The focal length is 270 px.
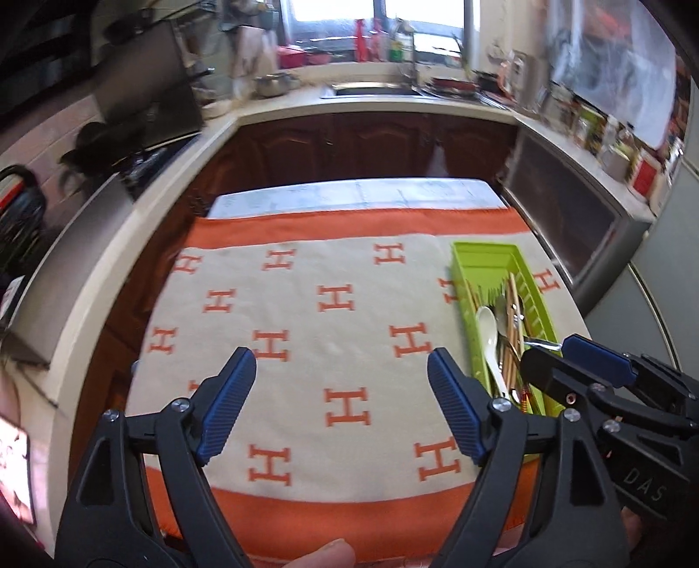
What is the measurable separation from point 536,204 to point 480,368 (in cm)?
81.6

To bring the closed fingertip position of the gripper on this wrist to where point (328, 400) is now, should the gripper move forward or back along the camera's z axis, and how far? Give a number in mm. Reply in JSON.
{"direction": "forward", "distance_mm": 132}

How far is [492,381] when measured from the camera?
0.807 ft

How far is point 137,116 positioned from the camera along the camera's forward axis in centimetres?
43.5

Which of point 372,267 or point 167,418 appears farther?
point 372,267

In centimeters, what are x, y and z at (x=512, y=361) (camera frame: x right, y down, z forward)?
(19.7, 10.0, 25.5)

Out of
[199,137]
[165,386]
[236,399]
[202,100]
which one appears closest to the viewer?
[236,399]

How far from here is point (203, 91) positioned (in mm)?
785

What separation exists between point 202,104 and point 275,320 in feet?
3.327

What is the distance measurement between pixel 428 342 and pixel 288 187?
43.6cm

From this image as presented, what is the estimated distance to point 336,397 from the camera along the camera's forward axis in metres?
0.264

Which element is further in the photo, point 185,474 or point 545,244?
point 545,244

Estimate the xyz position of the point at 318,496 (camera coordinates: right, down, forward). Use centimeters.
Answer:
(-2.3, 21.2, 19.1)

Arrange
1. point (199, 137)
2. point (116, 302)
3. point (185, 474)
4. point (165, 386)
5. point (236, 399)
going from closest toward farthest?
1. point (185, 474)
2. point (236, 399)
3. point (165, 386)
4. point (116, 302)
5. point (199, 137)

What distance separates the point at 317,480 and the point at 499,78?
147.8 cm

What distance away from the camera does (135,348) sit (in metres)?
0.347

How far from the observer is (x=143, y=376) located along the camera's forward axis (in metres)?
0.271

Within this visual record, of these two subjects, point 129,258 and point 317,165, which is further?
point 317,165

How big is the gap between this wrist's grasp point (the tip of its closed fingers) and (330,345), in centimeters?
18.2

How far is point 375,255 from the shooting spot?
0.402 m

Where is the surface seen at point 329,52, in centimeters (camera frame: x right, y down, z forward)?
(-6.9, -113.2, 102.1)

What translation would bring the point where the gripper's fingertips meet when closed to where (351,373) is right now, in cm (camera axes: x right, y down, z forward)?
(0.9, 7.3, 15.1)

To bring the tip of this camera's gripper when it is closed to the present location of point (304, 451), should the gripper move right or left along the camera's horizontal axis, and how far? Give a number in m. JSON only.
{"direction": "left", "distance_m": 0.038}

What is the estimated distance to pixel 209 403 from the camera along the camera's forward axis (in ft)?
0.245

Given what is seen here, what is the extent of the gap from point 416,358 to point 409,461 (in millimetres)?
118

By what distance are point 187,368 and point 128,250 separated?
221 mm

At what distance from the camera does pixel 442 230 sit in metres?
0.435
